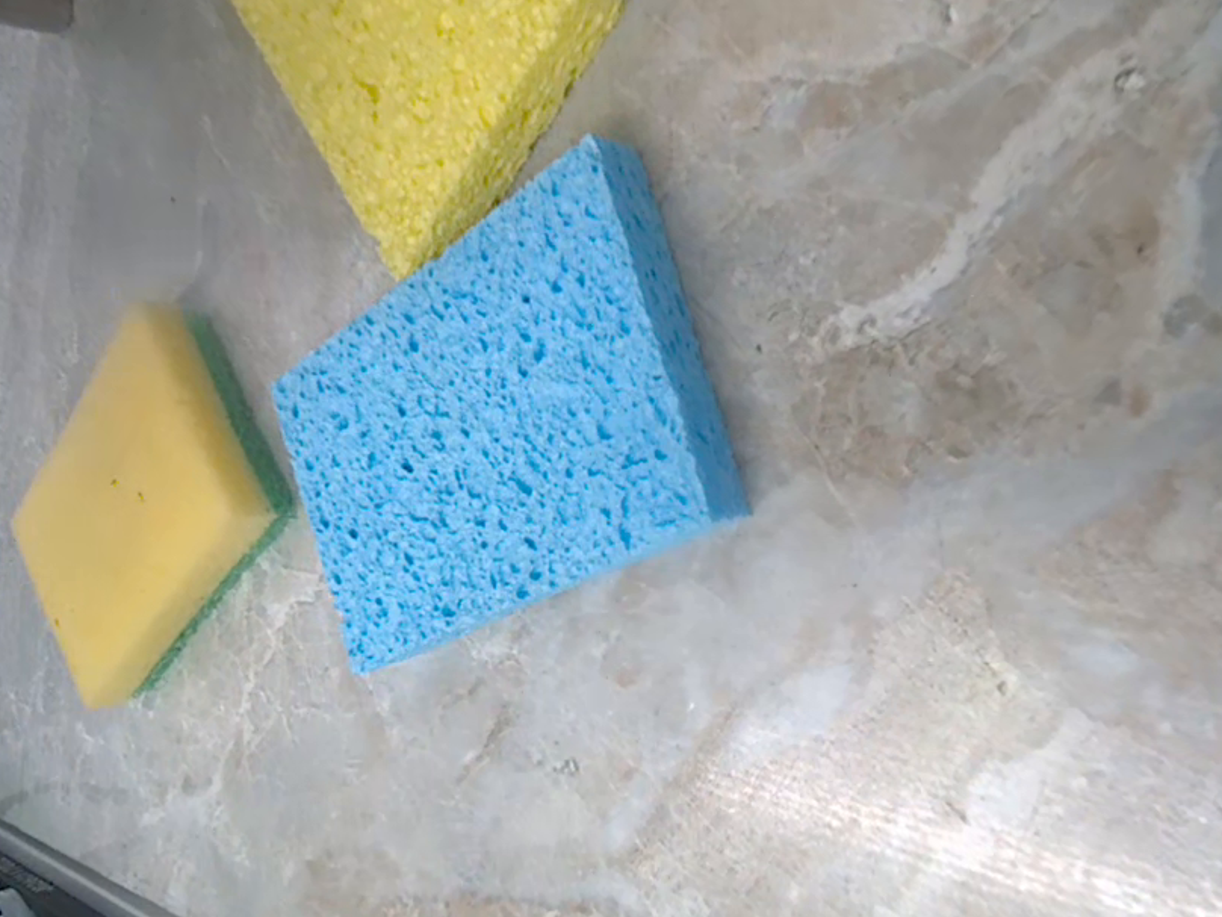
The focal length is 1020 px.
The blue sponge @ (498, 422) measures 7.8 cm across.
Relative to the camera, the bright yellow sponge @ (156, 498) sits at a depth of 30.4 cm.
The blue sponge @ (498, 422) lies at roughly 23.4 cm from the camera.
